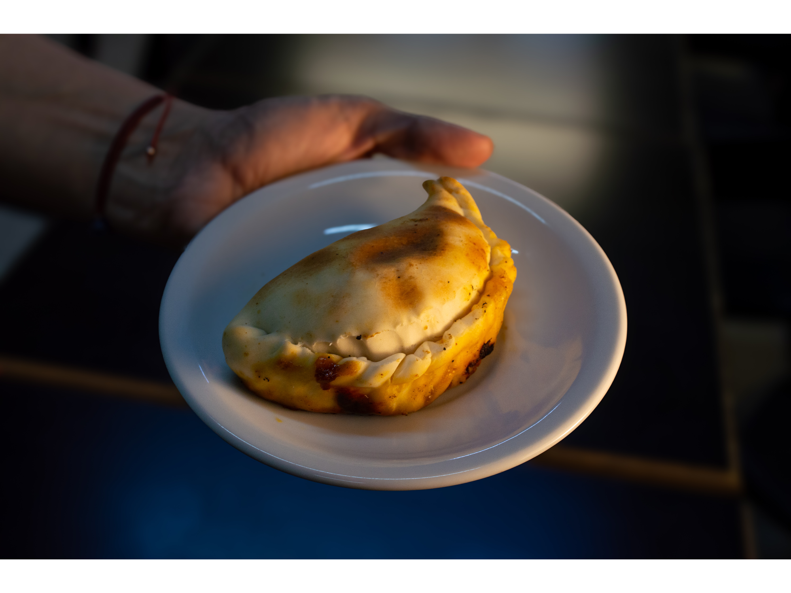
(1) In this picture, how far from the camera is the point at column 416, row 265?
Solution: 30.2 cm
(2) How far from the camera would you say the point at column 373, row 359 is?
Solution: 29.0 cm
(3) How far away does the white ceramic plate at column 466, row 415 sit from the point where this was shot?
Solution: 29.0 cm
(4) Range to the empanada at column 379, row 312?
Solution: 29.1 cm
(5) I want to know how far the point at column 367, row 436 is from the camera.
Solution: 28.4 cm
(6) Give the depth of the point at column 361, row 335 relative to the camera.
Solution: 28.9 cm
